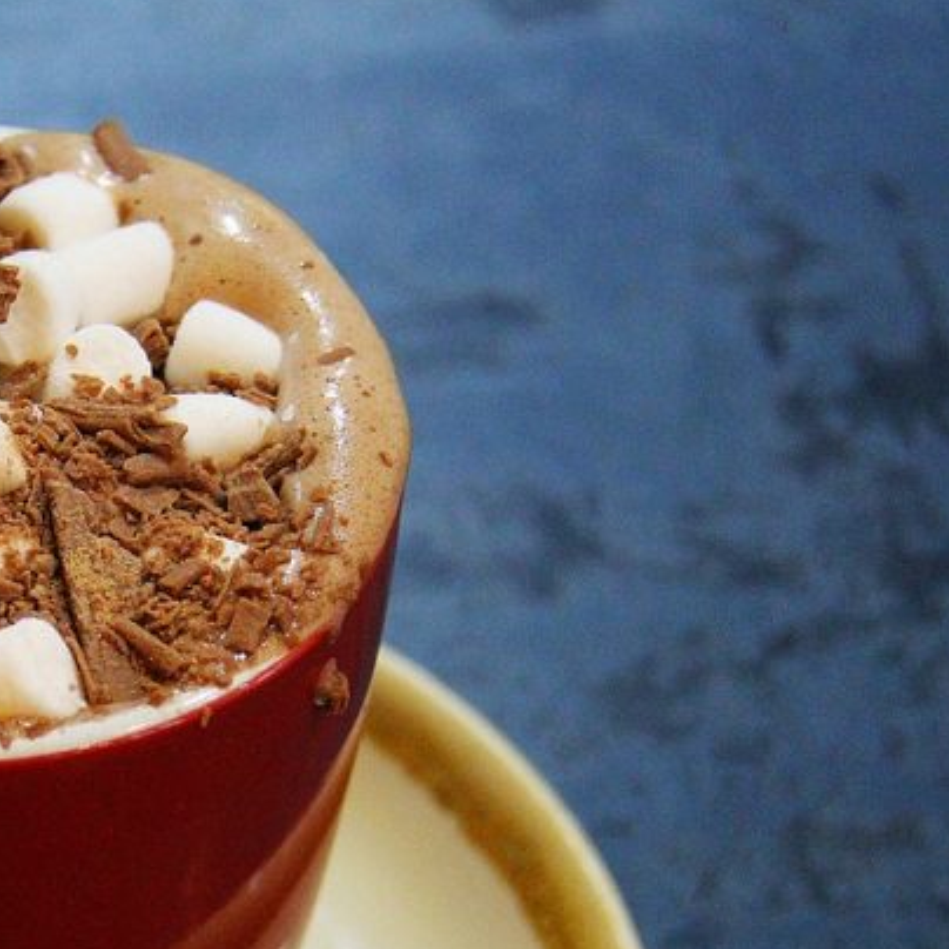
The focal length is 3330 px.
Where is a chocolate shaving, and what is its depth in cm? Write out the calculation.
Position in the image: (95, 593)
Endpoints: (66, 480), (123, 698)
Size in pixels = √((123 − 66)² + (698 − 480)²) = 225 px
Physical size ≈ 2.1 cm
Depth = focal length × physical size / size in pixels = 3330 × 2.1 / 225 = 31.1 cm
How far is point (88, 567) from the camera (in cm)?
30.8
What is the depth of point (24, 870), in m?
0.304
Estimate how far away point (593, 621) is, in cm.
48.1
